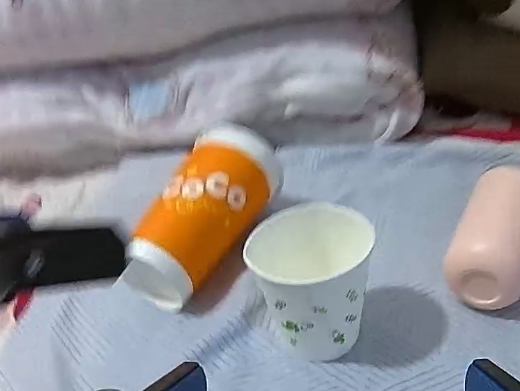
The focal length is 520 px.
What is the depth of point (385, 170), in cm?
48.2
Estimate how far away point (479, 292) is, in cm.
33.3
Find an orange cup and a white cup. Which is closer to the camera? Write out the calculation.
Orange cup: at (202, 219), depth ~ 36.0 cm
White cup: at (314, 282), depth ~ 27.2 cm
Compare the depths: 27.2 < 36.0
Closer to the camera: white cup
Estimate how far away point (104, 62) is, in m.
0.514
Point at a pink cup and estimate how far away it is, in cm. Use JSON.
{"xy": [491, 247], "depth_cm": 32.3}
